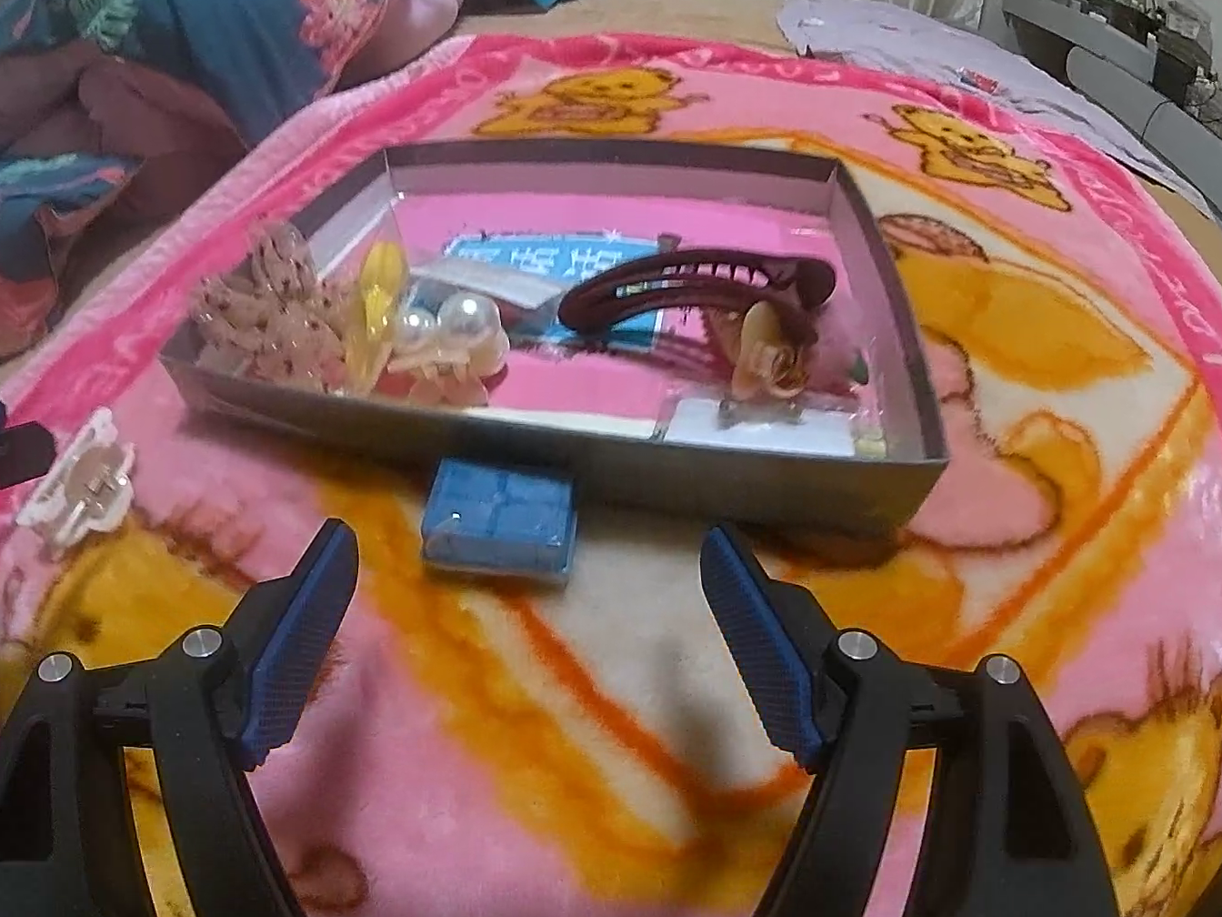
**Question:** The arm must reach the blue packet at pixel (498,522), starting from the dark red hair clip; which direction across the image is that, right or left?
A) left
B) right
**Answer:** A

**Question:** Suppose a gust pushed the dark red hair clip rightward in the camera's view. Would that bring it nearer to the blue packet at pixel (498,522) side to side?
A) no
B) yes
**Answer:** A

